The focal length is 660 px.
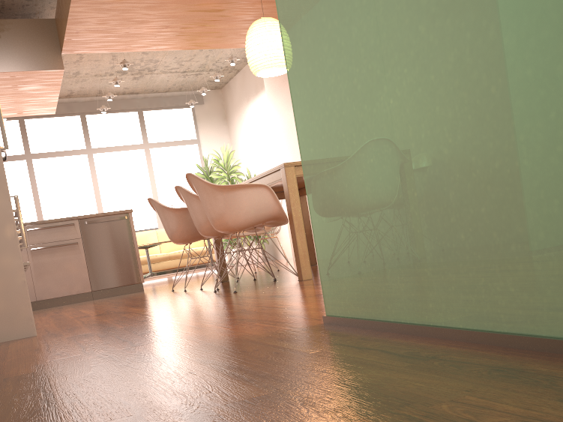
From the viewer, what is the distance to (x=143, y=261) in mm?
10499

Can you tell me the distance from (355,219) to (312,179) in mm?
284

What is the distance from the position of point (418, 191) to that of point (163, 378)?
76 cm

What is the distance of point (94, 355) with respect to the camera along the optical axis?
228 centimetres

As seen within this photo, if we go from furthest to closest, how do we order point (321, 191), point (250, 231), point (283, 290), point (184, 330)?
point (250, 231) > point (283, 290) > point (184, 330) > point (321, 191)

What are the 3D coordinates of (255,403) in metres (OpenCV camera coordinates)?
(-0.05, 0.35, 1.18)

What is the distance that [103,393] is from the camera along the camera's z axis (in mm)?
1540

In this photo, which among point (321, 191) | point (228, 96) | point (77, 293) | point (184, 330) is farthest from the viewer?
point (228, 96)

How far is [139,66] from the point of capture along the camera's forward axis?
11.0 meters

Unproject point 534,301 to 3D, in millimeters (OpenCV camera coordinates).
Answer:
(481, 171, 1227)

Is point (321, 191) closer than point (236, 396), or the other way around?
point (236, 396)

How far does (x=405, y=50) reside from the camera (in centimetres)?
153

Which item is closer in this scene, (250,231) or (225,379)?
(225,379)

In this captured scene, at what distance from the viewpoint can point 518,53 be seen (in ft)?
3.96

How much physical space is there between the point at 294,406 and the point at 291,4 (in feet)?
4.41

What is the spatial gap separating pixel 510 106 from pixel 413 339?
611mm

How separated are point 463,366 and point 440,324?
33cm

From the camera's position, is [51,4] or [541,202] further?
[51,4]

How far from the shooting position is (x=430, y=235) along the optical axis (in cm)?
152

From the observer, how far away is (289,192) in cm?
454

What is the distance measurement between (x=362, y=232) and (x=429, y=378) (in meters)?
0.72

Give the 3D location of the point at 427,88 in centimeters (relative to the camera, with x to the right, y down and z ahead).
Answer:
(32, -27, 147)

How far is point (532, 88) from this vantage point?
1.18m
